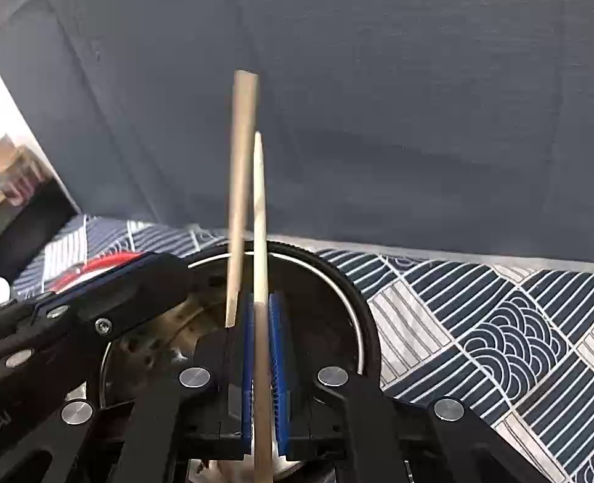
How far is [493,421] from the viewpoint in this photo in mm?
216

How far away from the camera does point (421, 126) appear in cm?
23.7

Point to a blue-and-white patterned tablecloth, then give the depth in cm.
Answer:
(562, 355), 23.0 cm

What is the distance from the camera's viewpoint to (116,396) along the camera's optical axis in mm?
124

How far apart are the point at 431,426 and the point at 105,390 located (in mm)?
113

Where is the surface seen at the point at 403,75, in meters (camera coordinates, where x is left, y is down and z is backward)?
(-0.069, -0.101, -0.214)

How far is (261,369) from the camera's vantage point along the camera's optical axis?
0.100 m

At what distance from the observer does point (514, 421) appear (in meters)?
0.211

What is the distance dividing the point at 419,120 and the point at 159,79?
0.205 meters

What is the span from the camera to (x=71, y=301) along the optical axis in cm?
9.8

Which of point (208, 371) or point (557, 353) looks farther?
point (557, 353)

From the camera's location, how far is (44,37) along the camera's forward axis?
0.274 meters

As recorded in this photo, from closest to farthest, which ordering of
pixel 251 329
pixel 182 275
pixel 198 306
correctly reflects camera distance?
pixel 251 329, pixel 182 275, pixel 198 306

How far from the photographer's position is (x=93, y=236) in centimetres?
45.6

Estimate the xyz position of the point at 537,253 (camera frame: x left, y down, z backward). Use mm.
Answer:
(-209, 15, -281)

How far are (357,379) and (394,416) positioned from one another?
0.56 inches

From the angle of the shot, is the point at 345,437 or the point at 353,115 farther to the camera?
the point at 353,115

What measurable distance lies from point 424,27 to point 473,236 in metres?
0.176
